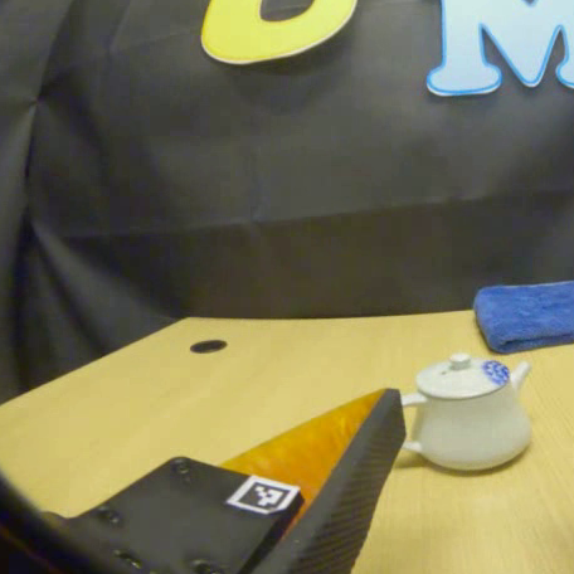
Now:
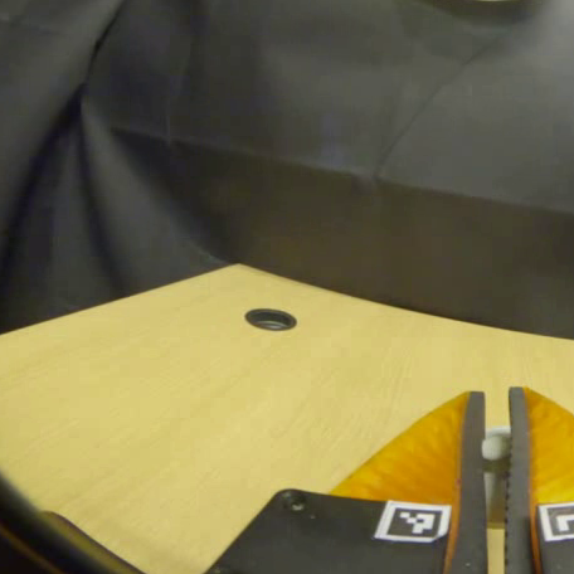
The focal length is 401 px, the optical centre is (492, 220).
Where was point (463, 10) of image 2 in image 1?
[285, 67]
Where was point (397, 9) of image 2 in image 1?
[235, 82]
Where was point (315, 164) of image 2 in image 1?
[211, 223]
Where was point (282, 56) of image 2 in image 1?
[163, 145]
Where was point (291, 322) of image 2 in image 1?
[223, 345]
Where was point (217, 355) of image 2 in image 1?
[167, 379]
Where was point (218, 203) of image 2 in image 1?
[157, 273]
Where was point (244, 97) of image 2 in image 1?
[148, 185]
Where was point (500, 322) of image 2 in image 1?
[391, 311]
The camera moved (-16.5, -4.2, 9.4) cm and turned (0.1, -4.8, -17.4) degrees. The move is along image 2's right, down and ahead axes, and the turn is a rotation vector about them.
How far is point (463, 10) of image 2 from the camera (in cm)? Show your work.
Same point in image 1: (285, 67)
Lens distortion: too large to triangulate
Estimated depth ~ 50.9 cm
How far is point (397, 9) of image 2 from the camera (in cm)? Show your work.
Same point in image 1: (235, 82)
Lens distortion: too large to triangulate
Estimated depth ~ 49.7 cm
